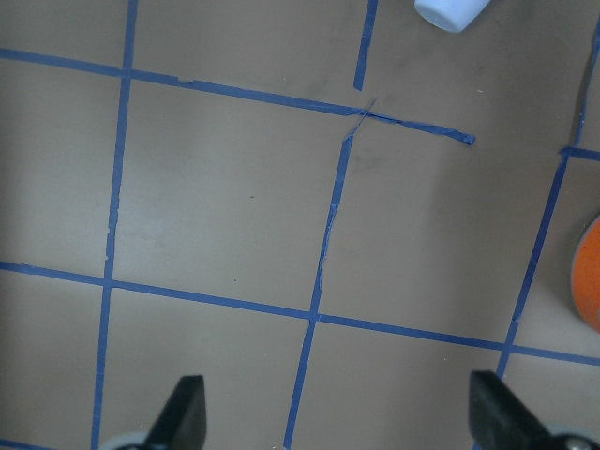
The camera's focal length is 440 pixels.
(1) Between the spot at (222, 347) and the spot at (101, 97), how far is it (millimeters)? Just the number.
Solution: 314
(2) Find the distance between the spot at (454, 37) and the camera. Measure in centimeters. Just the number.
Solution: 45.2
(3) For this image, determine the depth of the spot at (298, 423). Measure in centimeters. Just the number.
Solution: 54.6
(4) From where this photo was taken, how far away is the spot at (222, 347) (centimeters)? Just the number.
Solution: 52.5
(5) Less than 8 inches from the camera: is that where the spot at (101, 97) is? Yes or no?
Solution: No
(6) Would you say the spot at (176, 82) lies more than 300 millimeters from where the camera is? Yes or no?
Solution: Yes
